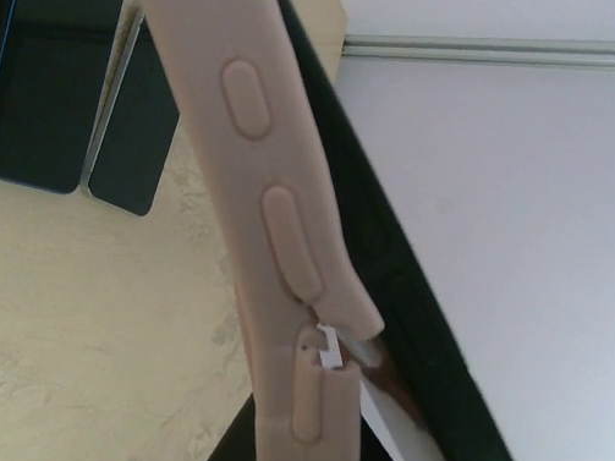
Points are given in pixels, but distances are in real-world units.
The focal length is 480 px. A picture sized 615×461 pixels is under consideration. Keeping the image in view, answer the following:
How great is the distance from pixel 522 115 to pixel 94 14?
644 millimetres

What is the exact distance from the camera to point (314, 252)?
49mm

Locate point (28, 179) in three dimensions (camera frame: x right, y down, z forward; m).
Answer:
(-0.162, -0.030, 0.273)

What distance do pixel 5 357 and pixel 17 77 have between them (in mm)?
166

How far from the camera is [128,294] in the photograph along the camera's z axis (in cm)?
38.2

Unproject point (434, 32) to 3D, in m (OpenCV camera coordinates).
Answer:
(0.202, -0.314, 0.771)

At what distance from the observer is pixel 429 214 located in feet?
2.507

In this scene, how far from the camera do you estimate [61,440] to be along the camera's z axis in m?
0.337

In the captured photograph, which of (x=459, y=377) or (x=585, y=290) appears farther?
(x=585, y=290)

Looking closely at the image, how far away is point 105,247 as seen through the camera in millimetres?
349

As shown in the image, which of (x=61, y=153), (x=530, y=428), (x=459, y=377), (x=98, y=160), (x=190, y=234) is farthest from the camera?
(x=530, y=428)

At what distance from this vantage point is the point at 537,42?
734mm

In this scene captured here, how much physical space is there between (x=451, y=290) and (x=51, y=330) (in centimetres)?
58.0

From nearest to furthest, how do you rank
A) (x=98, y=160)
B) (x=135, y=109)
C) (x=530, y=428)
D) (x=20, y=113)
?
(x=20, y=113) < (x=98, y=160) < (x=135, y=109) < (x=530, y=428)

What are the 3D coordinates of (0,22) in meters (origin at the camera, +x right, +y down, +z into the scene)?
(-0.160, -0.108, 0.244)

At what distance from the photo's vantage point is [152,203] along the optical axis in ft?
1.247

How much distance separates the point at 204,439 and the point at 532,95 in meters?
0.675

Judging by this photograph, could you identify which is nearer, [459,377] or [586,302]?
[459,377]

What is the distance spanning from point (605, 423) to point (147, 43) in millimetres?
735

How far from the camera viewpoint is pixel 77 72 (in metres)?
0.292

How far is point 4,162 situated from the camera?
256 mm

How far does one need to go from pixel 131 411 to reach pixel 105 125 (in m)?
0.247

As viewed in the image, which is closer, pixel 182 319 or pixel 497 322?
pixel 182 319
